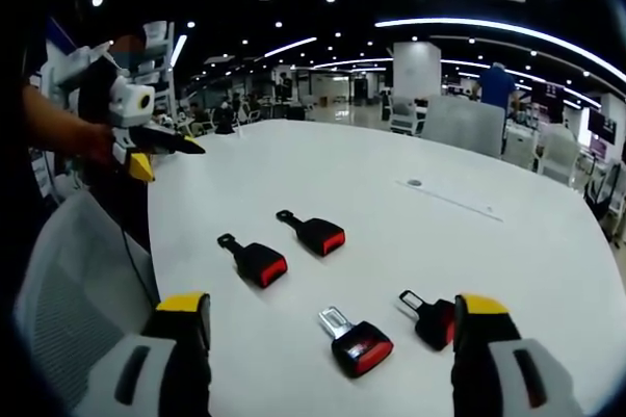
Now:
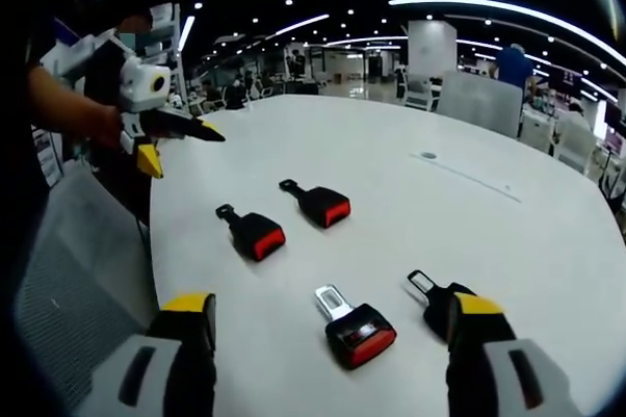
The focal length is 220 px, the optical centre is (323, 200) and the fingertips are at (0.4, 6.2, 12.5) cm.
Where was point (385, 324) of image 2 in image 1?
[383, 338]
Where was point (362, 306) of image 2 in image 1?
[361, 323]
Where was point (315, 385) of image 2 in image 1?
[325, 393]
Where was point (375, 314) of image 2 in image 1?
[374, 329]
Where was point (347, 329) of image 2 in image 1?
[351, 343]
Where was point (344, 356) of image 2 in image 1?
[349, 366]
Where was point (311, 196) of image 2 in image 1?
[308, 226]
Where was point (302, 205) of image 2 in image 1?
[299, 235]
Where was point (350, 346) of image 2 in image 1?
[354, 357]
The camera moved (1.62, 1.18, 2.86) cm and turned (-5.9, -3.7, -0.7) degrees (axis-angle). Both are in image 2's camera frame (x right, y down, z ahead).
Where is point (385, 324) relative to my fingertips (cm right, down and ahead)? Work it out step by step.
Match in image 1: (383, 338)
Lens distortion: too large to triangulate
Estimated depth: about 15.5 cm
Right of the camera: about 5.1 cm
Down from the camera: about 10.3 cm
Offset = (right, down, depth) - fingertips = (5.1, 10.3, 15.5) - (0.4, 6.2, 12.5) = (4.7, 4.1, 3.0) cm
Would closing now pinch that exact spot? no
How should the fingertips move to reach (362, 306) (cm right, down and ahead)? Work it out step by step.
Match in image 1: (361, 323)
Lens distortion: too large to triangulate
Estimated depth: about 17.7 cm
Right of the camera: about 3.5 cm
Down from the camera: about 9.5 cm
Offset = (right, down, depth) - fingertips = (3.5, 9.5, 17.7) - (0.4, 6.2, 12.5) = (3.1, 3.3, 5.2) cm
Would closing now pinch that exact spot? no
